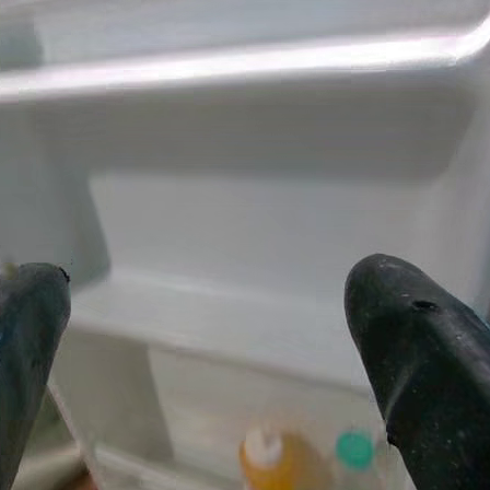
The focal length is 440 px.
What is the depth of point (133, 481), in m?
0.574
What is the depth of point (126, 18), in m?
0.264
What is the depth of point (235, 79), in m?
0.215
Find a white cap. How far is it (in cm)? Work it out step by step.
Location: (261, 442)
Edges: (263, 428), (263, 467)
Size in the image = 467 − 428 = 39 px
Physical size ≈ 3.9 cm
Depth = focal length × physical size ÷ size in the image = 440 × 3.9 ÷ 39 = 44.0 cm
